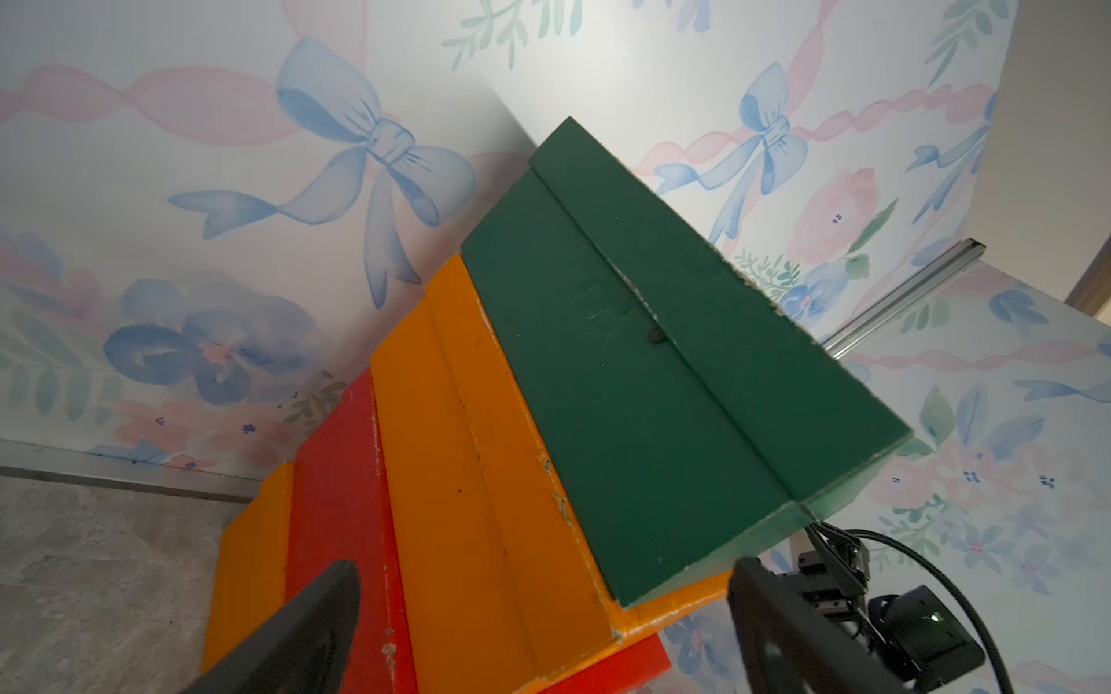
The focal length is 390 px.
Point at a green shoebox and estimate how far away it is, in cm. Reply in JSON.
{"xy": [707, 427], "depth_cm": 15.3}
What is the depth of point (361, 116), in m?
0.275
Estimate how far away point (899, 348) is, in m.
0.687
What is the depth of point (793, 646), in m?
0.071
